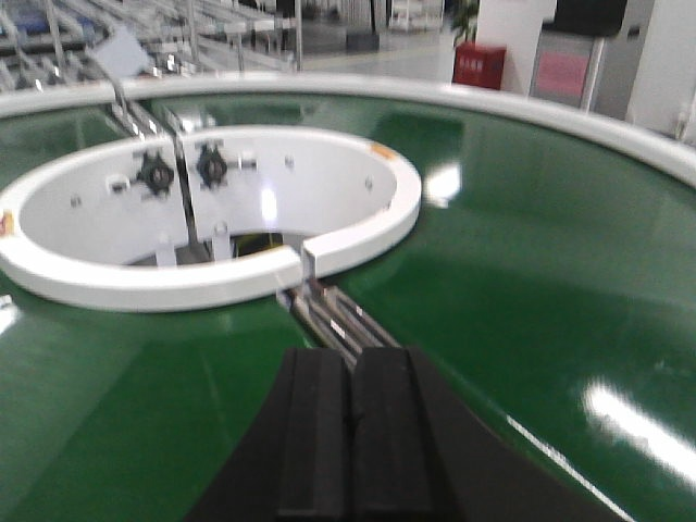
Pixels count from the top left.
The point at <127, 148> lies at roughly 100.1 centimeters from the camera.
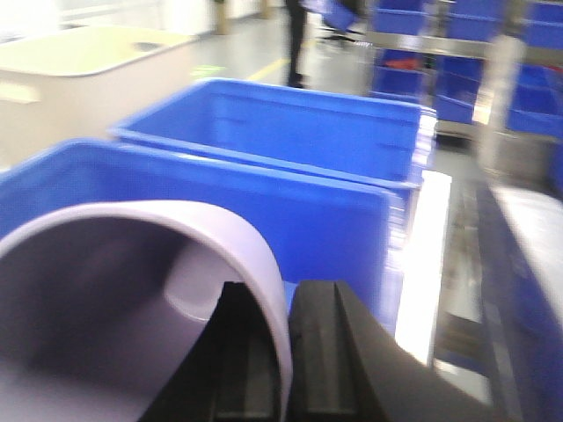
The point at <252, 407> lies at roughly 7.7 centimeters from the camera.
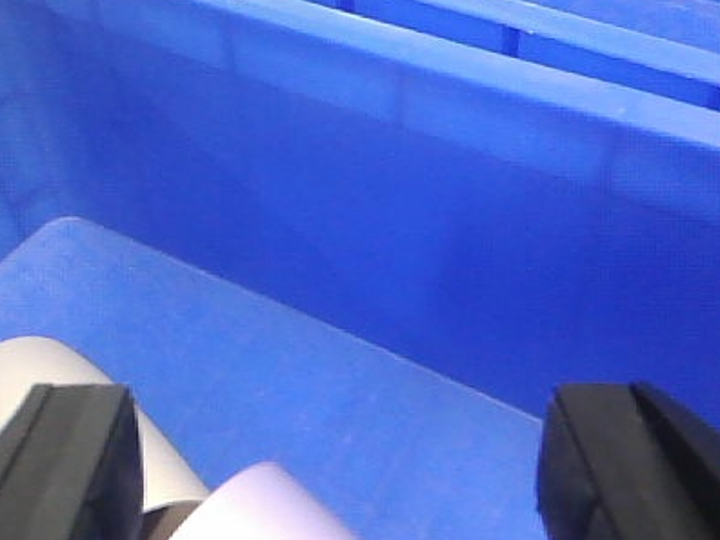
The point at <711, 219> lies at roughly 26.1 centimeters from the camera.
